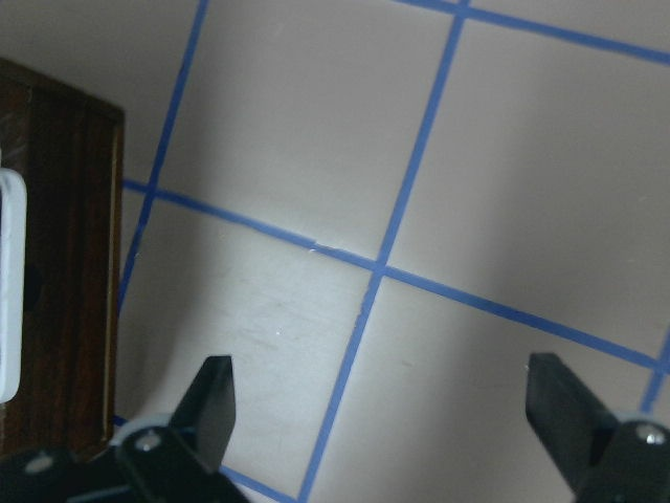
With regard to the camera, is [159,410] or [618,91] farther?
[159,410]

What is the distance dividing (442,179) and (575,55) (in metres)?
0.149

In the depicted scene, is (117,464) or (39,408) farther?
(39,408)

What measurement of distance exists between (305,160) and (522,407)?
0.962ft

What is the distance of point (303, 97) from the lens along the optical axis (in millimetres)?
457

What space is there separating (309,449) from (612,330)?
0.291 m

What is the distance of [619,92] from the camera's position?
0.402 metres

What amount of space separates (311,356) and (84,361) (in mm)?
211

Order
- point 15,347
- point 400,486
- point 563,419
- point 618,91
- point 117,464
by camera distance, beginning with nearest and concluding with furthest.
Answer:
1. point 117,464
2. point 563,419
3. point 15,347
4. point 618,91
5. point 400,486

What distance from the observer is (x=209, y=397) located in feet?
0.399

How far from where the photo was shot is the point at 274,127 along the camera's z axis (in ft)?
1.520

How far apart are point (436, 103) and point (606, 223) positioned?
17.6 cm

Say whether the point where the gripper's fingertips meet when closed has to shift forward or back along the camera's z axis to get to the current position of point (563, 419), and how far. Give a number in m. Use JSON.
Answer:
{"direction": "back", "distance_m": 0.039}

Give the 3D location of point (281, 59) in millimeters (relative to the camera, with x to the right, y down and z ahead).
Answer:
(-59, -179, 460)

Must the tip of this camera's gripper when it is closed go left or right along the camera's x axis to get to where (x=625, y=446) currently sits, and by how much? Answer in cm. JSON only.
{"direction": "right", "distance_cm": 4.5}

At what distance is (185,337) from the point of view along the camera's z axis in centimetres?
49.0

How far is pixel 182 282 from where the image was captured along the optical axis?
48.8 centimetres

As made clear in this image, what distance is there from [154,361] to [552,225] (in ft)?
1.315

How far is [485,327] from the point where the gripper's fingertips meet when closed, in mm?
294

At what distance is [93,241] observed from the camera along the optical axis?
457 mm

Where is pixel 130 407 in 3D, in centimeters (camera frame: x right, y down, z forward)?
(-22.0, 16.2, 50.4)

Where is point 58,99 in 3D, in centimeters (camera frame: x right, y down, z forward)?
(-23.8, -12.6, 40.7)

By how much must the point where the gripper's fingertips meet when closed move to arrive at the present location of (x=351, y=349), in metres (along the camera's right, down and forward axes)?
(-0.004, 0.054, 0.296)

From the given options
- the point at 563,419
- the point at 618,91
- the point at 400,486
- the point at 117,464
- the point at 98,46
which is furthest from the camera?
the point at 98,46

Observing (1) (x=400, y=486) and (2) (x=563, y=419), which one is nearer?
(2) (x=563, y=419)

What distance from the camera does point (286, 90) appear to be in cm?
46.0

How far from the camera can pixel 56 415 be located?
1.397 ft
